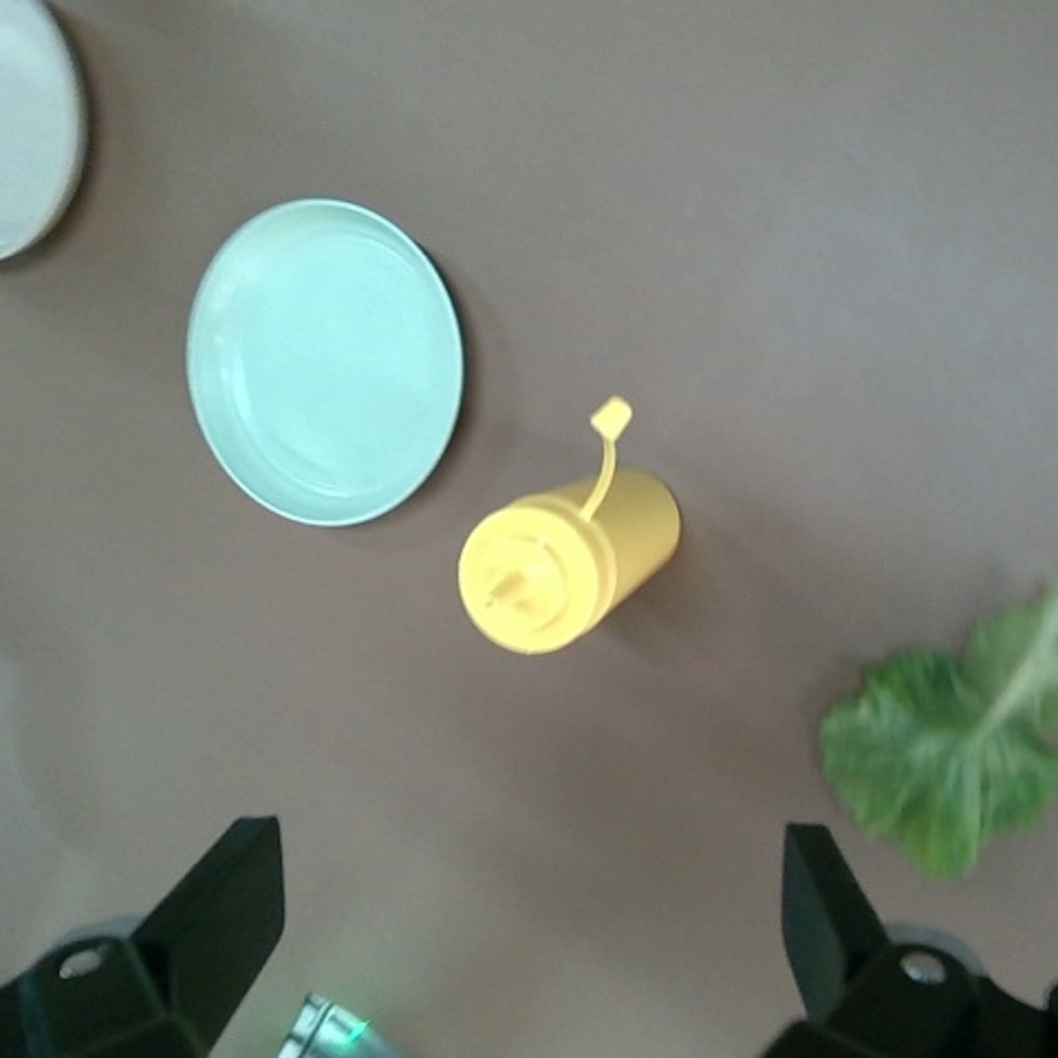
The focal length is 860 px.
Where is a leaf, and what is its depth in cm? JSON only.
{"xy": [942, 761], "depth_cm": 45.2}
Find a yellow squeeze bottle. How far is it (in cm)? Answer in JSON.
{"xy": [565, 552], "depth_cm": 34.3}
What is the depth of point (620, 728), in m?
0.523
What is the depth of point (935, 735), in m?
0.450
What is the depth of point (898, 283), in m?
0.440
